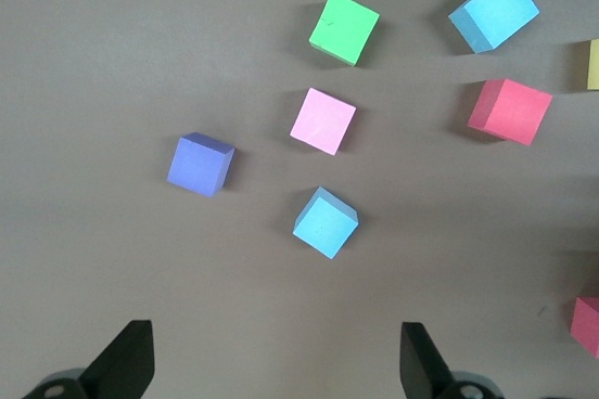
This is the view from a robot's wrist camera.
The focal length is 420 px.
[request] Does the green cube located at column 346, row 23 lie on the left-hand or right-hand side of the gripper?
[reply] right
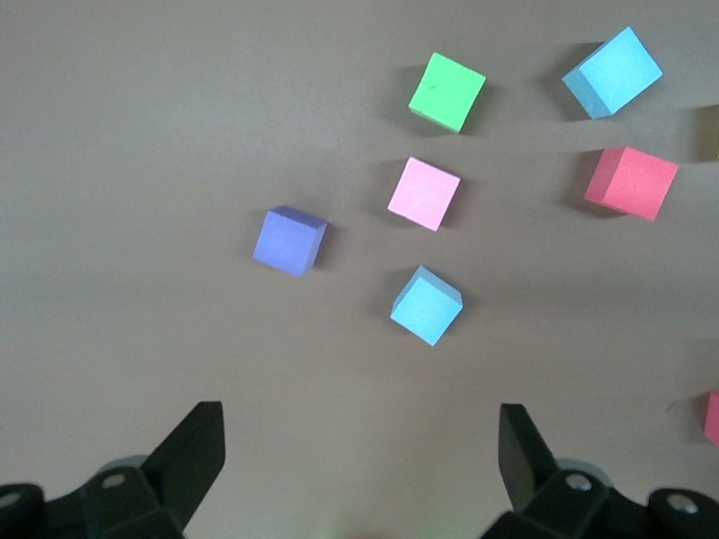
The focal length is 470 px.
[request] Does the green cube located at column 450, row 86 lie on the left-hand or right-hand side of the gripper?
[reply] right
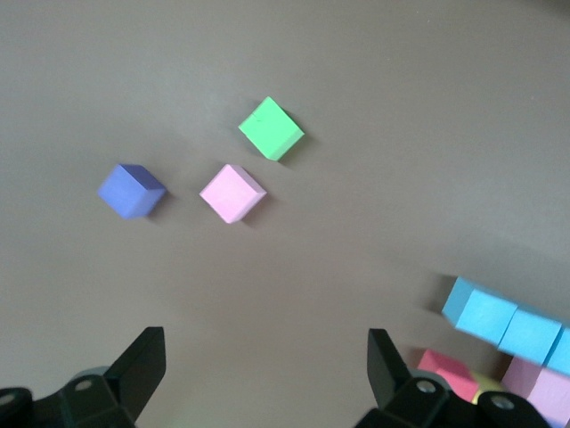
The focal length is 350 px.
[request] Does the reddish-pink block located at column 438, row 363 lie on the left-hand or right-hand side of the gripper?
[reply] right
